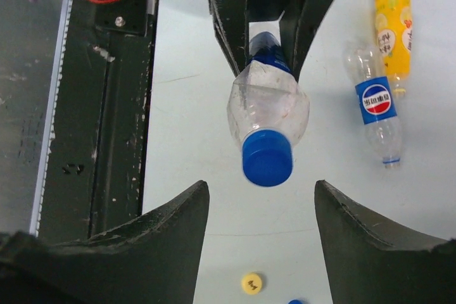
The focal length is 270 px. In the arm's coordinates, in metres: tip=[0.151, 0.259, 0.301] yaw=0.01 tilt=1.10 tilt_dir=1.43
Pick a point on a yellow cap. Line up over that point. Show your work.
Yellow cap: pixel (251, 283)
Where the gripper would land: (257, 186)
Gap right in the image ≈ 0.063 m, after correcting for the viewing angle (in raw pixels, the point is left of the landing spot)
Gap up in the image ≈ -0.128 m
Image right, in the arm's axes = (cos(yaw), sin(yaw)) = (cos(0.01), sin(0.01)) = (1.000, 0.010)
Image up, in the arm's axes = (-sin(yaw), cos(yaw)) = (-0.010, 1.000)
Move = gap right × image right + gap up × image up = 0.063 × (1.000, 0.010) + (-0.128) × (-0.010, 1.000) = (0.064, -0.127) m
New position = tip + move = (0.151, 0.259) + (0.064, -0.127) = (0.215, 0.132) m
Distance to move = √(0.064² + (-0.127)²) = 0.142 m
Lined up before the move (within 0.02 m)? 0.142 ≥ 0.02, so no
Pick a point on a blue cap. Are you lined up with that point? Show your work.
Blue cap: pixel (266, 157)
Where the gripper would land: (257, 186)
Gap right in the image ≈ 0.003 m
Gap up in the image ≈ 0.016 m
Image right, in the arm's axes = (cos(yaw), sin(yaw)) = (cos(0.01), sin(0.01)) = (1.000, 0.010)
Image up, in the arm's axes = (-sin(yaw), cos(yaw)) = (-0.010, 1.000)
Move = gap right × image right + gap up × image up = 0.003 × (1.000, 0.010) + 0.016 × (-0.010, 1.000) = (0.003, 0.016) m
New position = tip + move = (0.151, 0.259) + (0.003, 0.016) = (0.154, 0.275) m
Distance to move = √(0.003² + 0.016²) = 0.016 m
Lined up (within 0.02 m)? 0.016 < 0.02, so yes
